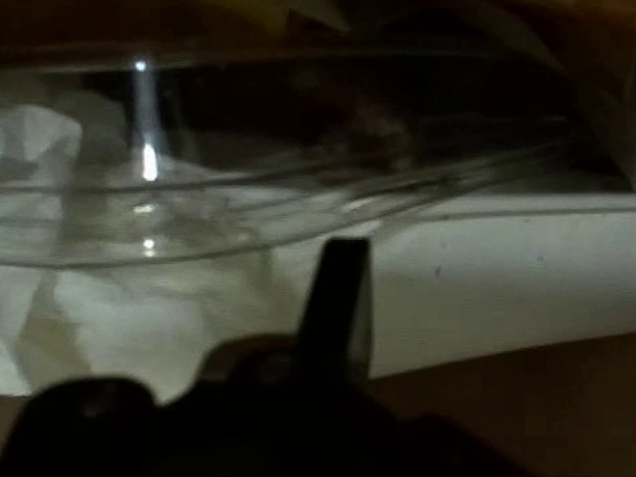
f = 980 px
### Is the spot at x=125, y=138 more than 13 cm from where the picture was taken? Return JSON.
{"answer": true}

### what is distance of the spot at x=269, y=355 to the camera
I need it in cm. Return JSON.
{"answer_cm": 11.9}

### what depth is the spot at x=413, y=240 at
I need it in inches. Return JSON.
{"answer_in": 8.4}

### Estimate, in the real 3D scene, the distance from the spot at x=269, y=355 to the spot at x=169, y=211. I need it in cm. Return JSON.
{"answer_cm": 6.3}

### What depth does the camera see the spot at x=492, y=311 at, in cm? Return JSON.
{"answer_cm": 24.6}

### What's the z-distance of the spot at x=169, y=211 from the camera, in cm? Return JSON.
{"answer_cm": 17.6}

